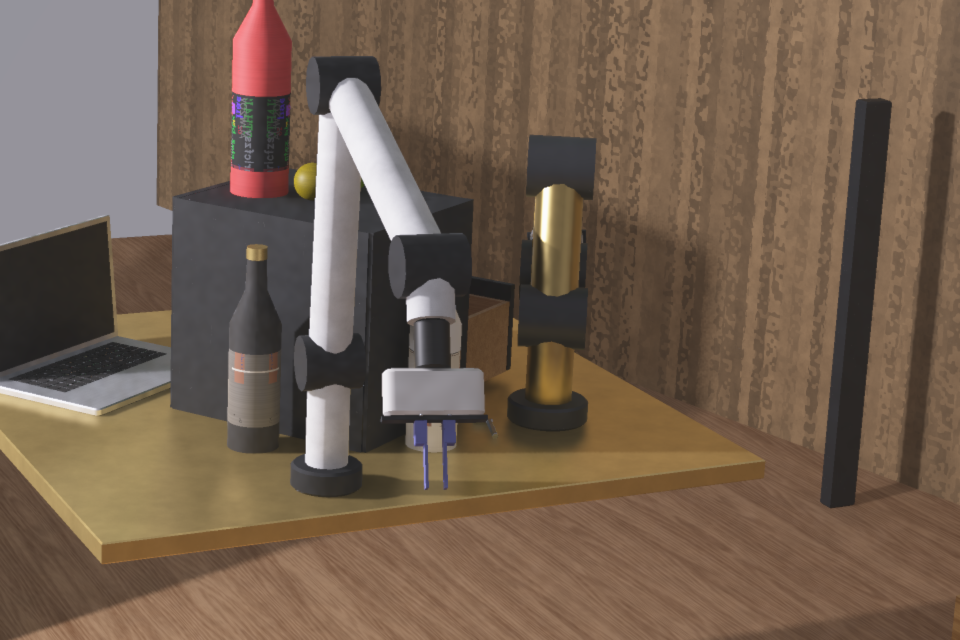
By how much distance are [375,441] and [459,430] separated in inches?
6.33

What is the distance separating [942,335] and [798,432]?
1.940 ft

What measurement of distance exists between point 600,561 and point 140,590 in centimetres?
106.4

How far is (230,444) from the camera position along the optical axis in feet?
11.32

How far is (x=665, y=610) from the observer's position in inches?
204.52

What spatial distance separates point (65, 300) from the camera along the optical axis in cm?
382.1

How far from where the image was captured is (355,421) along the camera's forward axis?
3.46m

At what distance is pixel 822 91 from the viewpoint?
612.1 cm

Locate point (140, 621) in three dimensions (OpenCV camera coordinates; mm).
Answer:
(-720, 639, 5003)

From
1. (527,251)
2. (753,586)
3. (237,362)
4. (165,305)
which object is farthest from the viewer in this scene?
(165,305)

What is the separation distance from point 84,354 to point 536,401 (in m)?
0.76

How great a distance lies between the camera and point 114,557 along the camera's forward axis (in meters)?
3.08

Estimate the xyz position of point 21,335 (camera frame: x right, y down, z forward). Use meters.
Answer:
(-0.725, 0.025, 3.732)

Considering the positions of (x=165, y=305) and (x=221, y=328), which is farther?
(x=165, y=305)

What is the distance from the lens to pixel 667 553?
5531 millimetres

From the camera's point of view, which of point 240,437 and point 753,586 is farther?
point 753,586

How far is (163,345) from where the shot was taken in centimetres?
394.9
